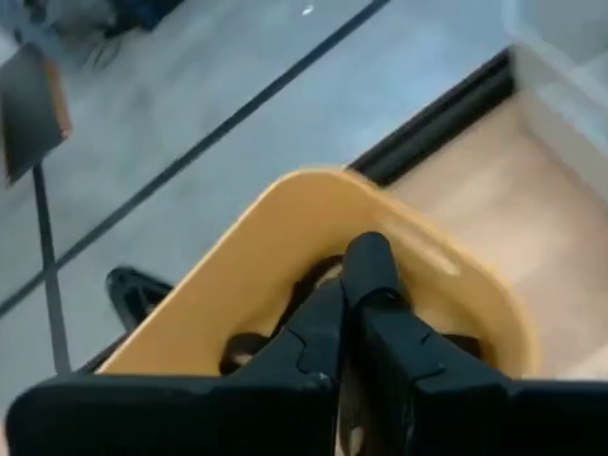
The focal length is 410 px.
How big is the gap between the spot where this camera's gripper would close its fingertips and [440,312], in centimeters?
12.4

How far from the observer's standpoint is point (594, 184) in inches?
8.07

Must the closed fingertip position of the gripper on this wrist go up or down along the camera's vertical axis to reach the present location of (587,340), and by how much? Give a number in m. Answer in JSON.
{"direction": "down", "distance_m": 0.033}

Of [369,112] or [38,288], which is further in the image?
[38,288]

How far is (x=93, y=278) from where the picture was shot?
5.225 ft

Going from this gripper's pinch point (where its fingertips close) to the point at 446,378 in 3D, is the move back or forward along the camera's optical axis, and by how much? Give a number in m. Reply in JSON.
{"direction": "back", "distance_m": 0.049}

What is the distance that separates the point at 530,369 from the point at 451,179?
0.148 metres

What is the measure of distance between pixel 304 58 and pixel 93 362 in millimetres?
1603

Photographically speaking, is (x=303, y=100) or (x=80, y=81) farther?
(x=80, y=81)

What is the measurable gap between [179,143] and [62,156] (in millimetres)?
790

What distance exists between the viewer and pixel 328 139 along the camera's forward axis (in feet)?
4.686

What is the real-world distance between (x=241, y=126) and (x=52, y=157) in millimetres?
1179

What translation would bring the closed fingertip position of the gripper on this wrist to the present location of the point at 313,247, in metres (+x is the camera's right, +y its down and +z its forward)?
(-0.004, -0.009, 0.121)

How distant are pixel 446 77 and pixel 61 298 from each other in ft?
5.421

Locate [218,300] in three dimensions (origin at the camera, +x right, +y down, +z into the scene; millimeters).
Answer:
(-45, 39, 217)

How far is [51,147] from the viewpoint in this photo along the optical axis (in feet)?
7.166

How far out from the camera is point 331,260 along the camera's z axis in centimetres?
23.7

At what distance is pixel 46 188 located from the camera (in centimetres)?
202.9

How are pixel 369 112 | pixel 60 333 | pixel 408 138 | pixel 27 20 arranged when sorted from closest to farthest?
pixel 408 138 < pixel 369 112 < pixel 60 333 < pixel 27 20

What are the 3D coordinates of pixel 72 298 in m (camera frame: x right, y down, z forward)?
(-0.904, 0.275, 1.588)

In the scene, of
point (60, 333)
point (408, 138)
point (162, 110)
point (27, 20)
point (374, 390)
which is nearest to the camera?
point (374, 390)

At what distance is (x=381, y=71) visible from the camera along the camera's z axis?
4.853 feet

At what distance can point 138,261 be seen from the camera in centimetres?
153.0

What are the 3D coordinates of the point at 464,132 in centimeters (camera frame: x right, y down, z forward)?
(10.3, -6.2, 26.4)

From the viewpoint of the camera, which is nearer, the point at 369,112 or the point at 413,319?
the point at 413,319

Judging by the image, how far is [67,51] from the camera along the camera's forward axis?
2636 mm

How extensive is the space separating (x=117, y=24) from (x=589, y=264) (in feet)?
9.255
